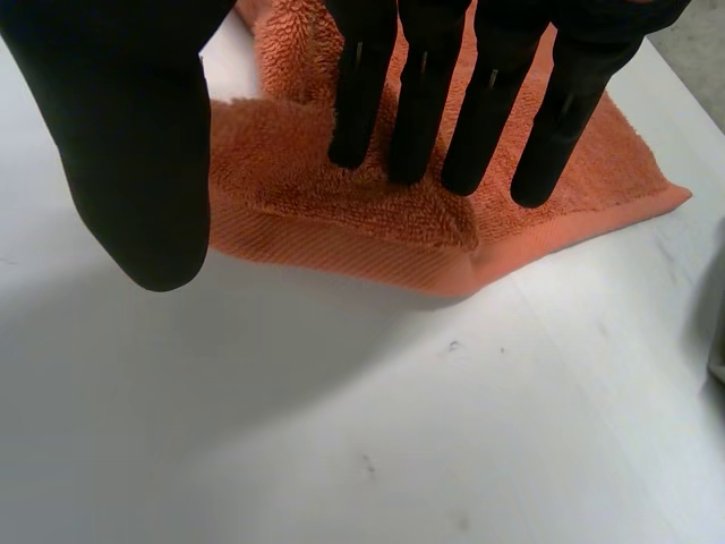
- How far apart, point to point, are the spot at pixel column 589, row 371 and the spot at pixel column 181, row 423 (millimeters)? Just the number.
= 168
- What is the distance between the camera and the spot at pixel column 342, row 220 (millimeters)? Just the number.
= 146
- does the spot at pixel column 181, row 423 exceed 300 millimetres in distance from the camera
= No
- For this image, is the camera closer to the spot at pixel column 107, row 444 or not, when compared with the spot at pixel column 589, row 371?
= Yes
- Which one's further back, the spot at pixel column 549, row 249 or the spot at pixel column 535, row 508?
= spot at pixel column 549, row 249
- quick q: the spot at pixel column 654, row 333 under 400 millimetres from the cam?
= Yes
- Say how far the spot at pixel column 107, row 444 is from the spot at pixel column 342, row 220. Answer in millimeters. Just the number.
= 89
